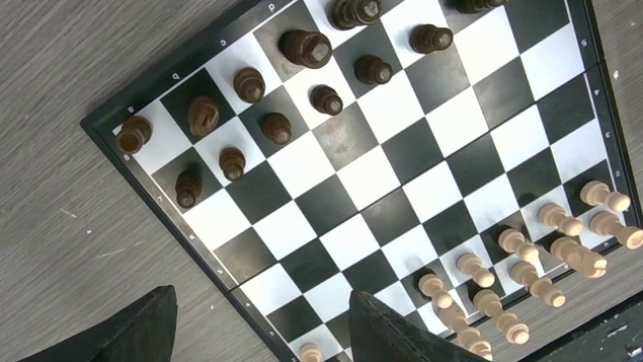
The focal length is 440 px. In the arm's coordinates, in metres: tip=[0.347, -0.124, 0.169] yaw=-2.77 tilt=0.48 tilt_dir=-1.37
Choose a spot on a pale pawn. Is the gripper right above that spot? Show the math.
Pale pawn: pixel (607, 225)
Going straight down, the gripper lands at: (243, 187)
Gap right in the image ≈ 0.250 m
Gap up in the image ≈ -0.032 m
Image right, in the arm's axes = (cos(yaw), sin(yaw)) = (cos(-2.77), sin(-2.77)) = (-0.932, -0.363)
Image up, in the arm's axes = (-sin(yaw), cos(yaw)) = (0.363, -0.932)
Move = gap right · image right + gap up · image up = 0.250 · (-0.932, -0.363) + (-0.032) · (0.363, -0.932) = (-0.245, -0.061) m
New position = tip + move = (0.347, -0.124) + (-0.245, -0.061) = (0.102, -0.185) m
Distance to move = √((-0.245)² + (-0.061)²) = 0.252 m
Lined up (within 0.02 m)? 0.252 ≥ 0.02, so no
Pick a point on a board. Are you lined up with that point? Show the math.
Board: pixel (395, 188)
Going straight down, the gripper lands at: (243, 187)
Gap right in the image ≈ 0.098 m
Gap up in the image ≈ -0.004 m
Image right, in the arm's axes = (cos(yaw), sin(yaw)) = (cos(-2.77), sin(-2.77)) = (-0.932, -0.363)
Image up, in the arm's axes = (-sin(yaw), cos(yaw)) = (0.363, -0.932)
Move = gap right · image right + gap up · image up = 0.098 · (-0.932, -0.363) + (-0.004) · (0.363, -0.932) = (-0.093, -0.032) m
New position = tip + move = (0.347, -0.124) + (-0.093, -0.032) = (0.254, -0.156) m
Distance to move = √((-0.093)² + (-0.032)²) = 0.098 m
Lined up (within 0.02 m)? 0.098 ≥ 0.02, so no
